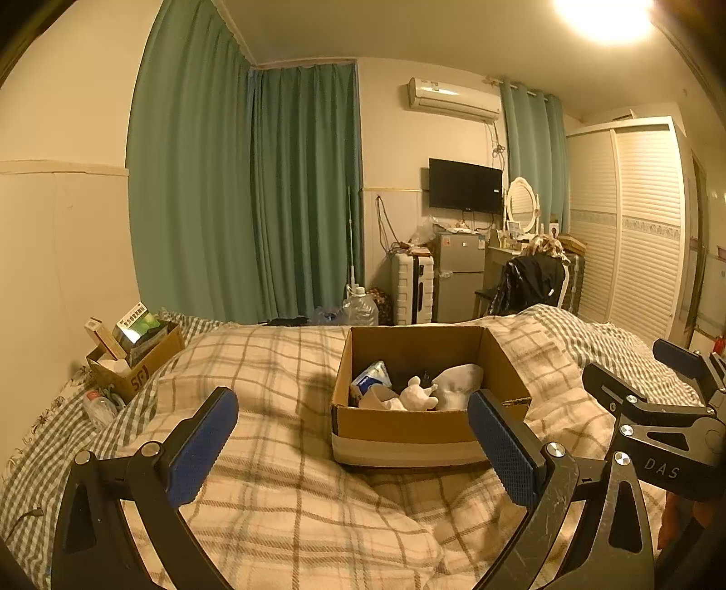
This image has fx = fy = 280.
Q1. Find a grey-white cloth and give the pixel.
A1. (458,384)

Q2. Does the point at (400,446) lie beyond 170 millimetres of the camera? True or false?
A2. true

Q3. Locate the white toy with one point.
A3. (419,395)

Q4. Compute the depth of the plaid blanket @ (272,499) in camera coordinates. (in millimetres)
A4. 203 millimetres.

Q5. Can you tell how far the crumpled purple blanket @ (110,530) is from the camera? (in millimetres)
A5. This image doesn't seem to have a crumpled purple blanket in it.

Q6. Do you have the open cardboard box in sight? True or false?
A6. true

